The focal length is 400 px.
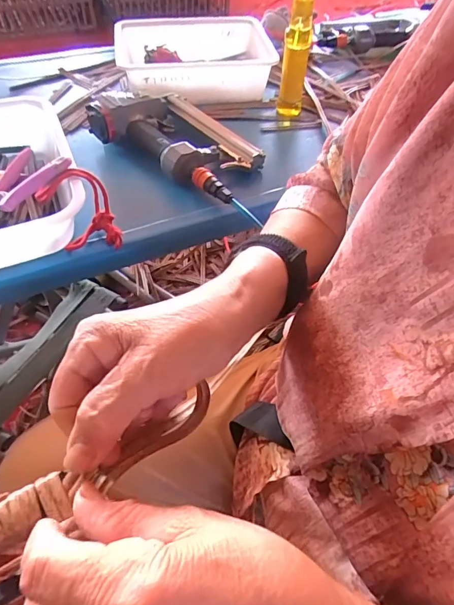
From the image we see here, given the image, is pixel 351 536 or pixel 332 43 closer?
pixel 351 536

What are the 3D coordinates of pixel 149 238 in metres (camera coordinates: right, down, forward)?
(-0.096, -0.080, 0.506)

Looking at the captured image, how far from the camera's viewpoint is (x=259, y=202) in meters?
0.556

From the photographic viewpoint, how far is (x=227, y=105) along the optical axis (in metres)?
0.718

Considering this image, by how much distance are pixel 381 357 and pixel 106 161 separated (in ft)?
1.751

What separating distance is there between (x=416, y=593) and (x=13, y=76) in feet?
3.048

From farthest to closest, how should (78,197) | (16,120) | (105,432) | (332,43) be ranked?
1. (332,43)
2. (16,120)
3. (78,197)
4. (105,432)

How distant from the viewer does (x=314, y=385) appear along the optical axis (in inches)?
10.76

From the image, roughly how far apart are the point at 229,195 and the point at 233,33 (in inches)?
19.82

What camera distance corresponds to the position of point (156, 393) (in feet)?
0.703

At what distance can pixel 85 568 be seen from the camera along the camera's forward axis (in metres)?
0.155

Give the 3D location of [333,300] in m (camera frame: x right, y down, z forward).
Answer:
(0.067, -0.001, 0.250)

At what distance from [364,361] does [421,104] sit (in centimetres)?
14.4

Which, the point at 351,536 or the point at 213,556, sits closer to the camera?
the point at 213,556

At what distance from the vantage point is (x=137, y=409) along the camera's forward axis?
0.693 ft

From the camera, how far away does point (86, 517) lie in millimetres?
196

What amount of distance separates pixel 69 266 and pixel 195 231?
0.161 metres

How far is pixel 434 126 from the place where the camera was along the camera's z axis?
18.2 cm

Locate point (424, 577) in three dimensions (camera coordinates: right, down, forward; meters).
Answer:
(0.105, 0.144, 0.217)

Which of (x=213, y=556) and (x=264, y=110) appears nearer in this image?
(x=213, y=556)

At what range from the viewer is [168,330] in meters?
0.220

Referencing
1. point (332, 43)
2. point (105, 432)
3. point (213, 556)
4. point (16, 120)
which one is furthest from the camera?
point (332, 43)
